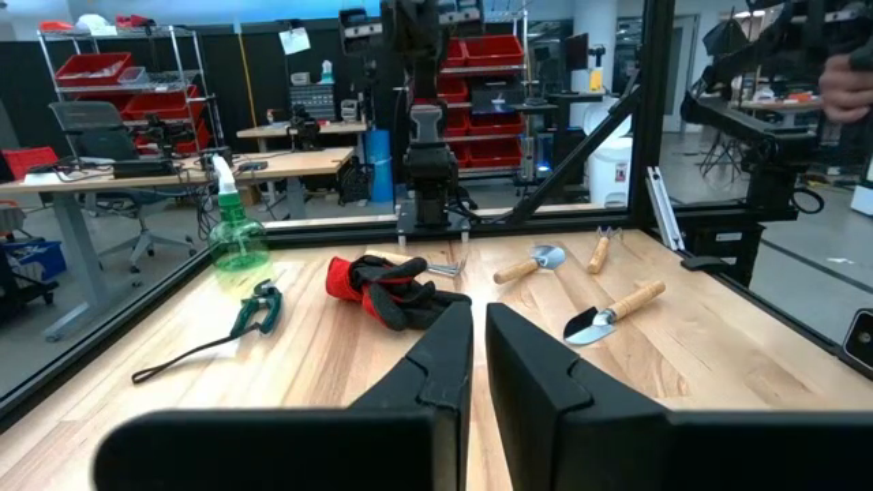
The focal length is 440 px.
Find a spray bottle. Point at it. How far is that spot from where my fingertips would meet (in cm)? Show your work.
Where the fingertips would meet: pixel (481, 326), depth ≈ 11.0 cm
Spray bottle: pixel (238, 246), depth ≈ 66.8 cm
Forward = object depth - fingertip depth = 66.8 - 11.0 = 55.8 cm
Right of the fingertips ≈ -31.7 cm
Down from the fingertips ≈ -2.5 cm
Distance = √(forward² + right² + down²) = √(55.8² + (-31.7)² + (-2.5)²) = 64.2 cm
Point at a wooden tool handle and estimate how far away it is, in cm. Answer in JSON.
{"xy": [598, 257], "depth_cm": 61.9}
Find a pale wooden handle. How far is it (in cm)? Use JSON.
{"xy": [637, 299], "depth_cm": 48.9}
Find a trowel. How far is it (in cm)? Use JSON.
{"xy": [589, 328], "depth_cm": 45.5}
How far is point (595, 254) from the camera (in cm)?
62.9
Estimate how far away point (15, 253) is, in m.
2.68
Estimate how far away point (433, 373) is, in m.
0.07
